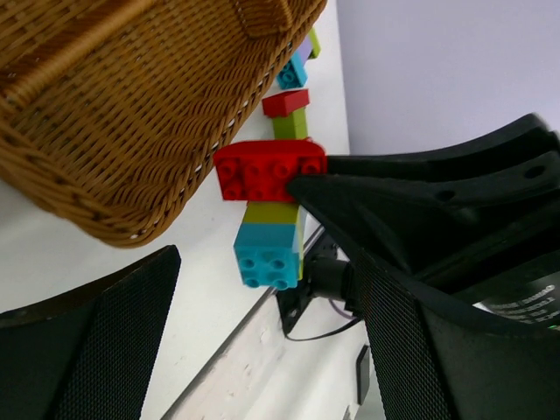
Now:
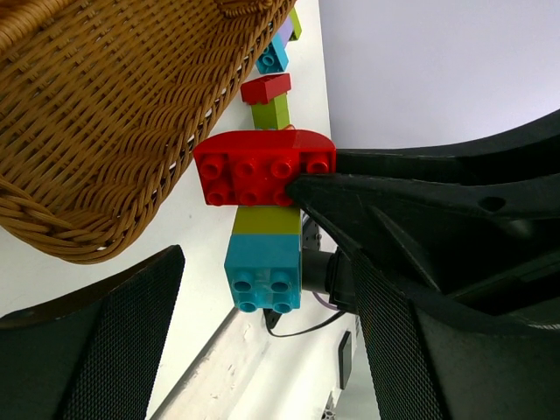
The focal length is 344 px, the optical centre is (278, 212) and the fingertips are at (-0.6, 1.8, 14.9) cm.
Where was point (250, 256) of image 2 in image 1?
[255, 240]
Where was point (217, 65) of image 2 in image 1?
[240, 80]
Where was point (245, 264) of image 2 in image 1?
[250, 246]
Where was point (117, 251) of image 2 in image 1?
[148, 239]
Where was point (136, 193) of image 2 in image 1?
[165, 191]
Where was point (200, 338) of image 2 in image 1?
[219, 335]
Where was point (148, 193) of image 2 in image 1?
[176, 191]
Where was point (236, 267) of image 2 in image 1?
[243, 248]
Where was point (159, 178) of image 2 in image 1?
[186, 178]
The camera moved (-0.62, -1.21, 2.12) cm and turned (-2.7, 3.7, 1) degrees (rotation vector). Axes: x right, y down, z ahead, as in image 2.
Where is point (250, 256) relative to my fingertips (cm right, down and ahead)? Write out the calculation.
In image 1: (255, 240)
Lens distortion: small
Corrected for the turn = (255, 240) rotated by (2.7, -3.7, -1) degrees = (233, 224)
Parallax in y = 224 - 256 = -32 px
Pixels from centre = 224 - 212 = 12 px
Depth = (focal length * move down - pixels from centre * move ahead) / parallax = (344 * (-1.21) - 12 * 2.12) / (-32) = (-416.24 - 25.44) / (-32) = -441.68 / (-32) = 13.8 cm
Right of the camera = (x - centre x) * depth / focal length = (250 - 278) * 13.8 / 344 = -1.1 cm
Down from the camera = (y - centre y) * depth / focal length = (256 - 212) * 13.8 / 344 = 1.8 cm
Offset = (right, down, depth) - fingertips = (-1.1, 1.8, 13.8) - (-0.6, 1.8, 14.9) = (-0.5, 0.0, -1.1) cm
Is that point where the fingertips would close? yes
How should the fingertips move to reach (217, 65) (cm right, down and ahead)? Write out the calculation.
In image 1: (240, 80)
Lens distortion: small
Corrected for the turn = (240, 80) rotated by (2.7, -3.7, -1) degrees = (214, 61)
Parallax in y = 61 - 65 = -4 px, too small to triangulate
Estimated depth ≈ 26.8 cm
Right of the camera ≈ -4.8 cm
Down from the camera ≈ -11.6 cm
Offset = (right, down, depth) - fingertips = (-4.8, -11.6, 26.8) - (-0.6, 1.8, 14.9) = (-4.2, -13.4, 11.9) cm
Is that point where the fingertips would close? no
